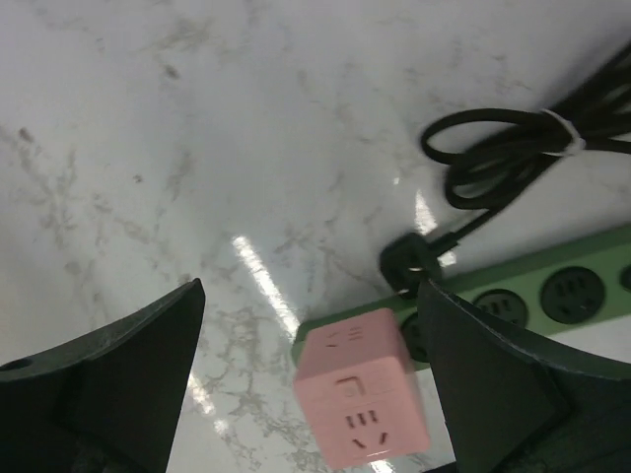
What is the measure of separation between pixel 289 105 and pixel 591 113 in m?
0.181

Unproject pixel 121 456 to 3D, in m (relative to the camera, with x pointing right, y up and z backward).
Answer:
(-0.044, -0.050, -0.087)

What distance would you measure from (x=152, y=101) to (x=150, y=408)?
233 millimetres

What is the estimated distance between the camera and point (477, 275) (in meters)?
0.257

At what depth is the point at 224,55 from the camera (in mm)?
259

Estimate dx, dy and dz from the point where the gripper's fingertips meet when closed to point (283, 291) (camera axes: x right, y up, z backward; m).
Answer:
(-0.021, -0.019, -0.140)

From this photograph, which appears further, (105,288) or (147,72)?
(105,288)

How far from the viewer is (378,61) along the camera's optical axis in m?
0.247

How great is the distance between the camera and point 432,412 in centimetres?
29.4

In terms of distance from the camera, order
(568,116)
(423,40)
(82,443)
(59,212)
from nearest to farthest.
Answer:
1. (82,443)
2. (568,116)
3. (423,40)
4. (59,212)

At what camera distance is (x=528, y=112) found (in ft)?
0.723

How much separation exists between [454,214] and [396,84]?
0.308ft

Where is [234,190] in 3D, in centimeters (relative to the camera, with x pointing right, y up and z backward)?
(-5.7, 3.4, -27.8)

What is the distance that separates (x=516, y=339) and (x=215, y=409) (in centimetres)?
29.1

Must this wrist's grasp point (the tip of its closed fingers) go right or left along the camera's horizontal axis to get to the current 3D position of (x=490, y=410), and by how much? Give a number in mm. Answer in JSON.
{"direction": "right", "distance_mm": 43}

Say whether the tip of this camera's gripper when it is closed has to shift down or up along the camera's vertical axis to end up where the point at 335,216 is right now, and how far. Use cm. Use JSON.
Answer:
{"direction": "up", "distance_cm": 3.6}

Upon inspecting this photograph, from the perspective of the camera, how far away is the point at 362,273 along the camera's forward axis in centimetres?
27.8

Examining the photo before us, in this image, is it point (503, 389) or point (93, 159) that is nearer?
point (503, 389)

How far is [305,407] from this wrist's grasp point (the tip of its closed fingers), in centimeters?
9.0

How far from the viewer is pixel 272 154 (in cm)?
26.9

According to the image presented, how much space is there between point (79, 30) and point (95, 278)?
0.184m

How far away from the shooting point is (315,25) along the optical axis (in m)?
0.248

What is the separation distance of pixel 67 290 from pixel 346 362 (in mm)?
249

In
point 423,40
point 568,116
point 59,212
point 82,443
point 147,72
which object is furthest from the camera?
point 59,212

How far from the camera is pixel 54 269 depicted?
31.2cm

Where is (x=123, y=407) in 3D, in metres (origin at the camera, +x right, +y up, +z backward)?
(-0.044, -0.039, -0.088)

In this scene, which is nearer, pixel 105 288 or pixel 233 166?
pixel 233 166
